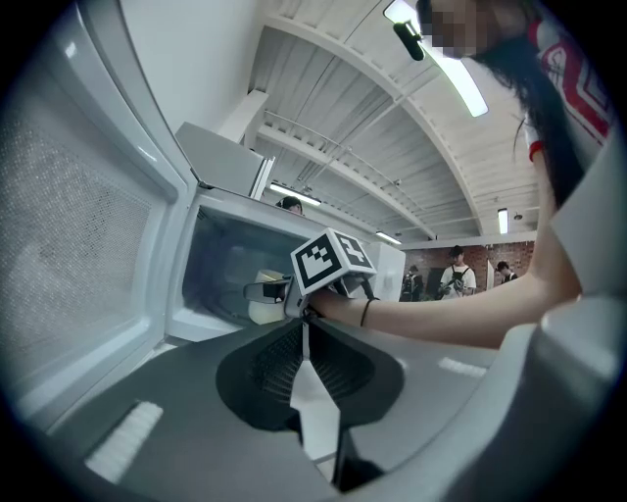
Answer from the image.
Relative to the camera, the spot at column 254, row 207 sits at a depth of 21 centimeters.
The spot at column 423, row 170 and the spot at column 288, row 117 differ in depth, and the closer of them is the spot at column 288, row 117.
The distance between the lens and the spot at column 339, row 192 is 325 centimeters.
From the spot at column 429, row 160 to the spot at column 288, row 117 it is 217 centimeters.
